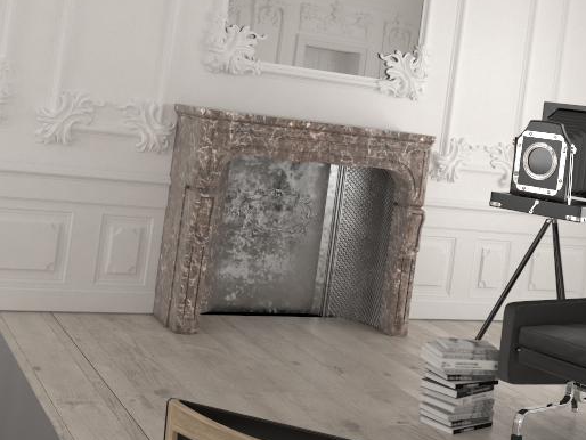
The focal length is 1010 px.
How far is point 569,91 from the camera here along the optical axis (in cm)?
708

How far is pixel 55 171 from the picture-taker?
5.69 m

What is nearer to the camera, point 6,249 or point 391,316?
point 6,249

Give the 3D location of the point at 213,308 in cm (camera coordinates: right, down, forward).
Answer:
(-48, 53, 637)

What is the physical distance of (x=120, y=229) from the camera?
5922 mm

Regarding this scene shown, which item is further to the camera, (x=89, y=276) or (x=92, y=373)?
(x=89, y=276)

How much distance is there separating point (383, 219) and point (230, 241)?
0.96 meters

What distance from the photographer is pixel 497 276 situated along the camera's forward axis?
704 cm

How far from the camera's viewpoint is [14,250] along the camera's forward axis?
5697mm

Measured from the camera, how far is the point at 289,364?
17.5 feet

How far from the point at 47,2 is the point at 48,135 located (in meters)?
0.73

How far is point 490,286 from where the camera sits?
7024mm

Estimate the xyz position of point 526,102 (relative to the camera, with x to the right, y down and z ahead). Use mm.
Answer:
(1625, -815, 6902)

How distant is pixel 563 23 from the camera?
6.95 m

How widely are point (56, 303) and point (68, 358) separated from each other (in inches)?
35.9

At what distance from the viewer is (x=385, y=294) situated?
6.31 meters

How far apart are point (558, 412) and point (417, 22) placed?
2717 millimetres

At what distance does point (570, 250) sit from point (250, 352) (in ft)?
9.57

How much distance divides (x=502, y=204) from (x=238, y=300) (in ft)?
6.48

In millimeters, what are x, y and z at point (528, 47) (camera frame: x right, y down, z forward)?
(1641, -1196, 6862)

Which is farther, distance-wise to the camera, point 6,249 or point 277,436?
point 6,249

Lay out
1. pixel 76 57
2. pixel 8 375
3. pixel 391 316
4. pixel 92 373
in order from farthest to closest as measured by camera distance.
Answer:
pixel 391 316, pixel 76 57, pixel 92 373, pixel 8 375

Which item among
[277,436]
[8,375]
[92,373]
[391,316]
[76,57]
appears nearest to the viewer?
[8,375]
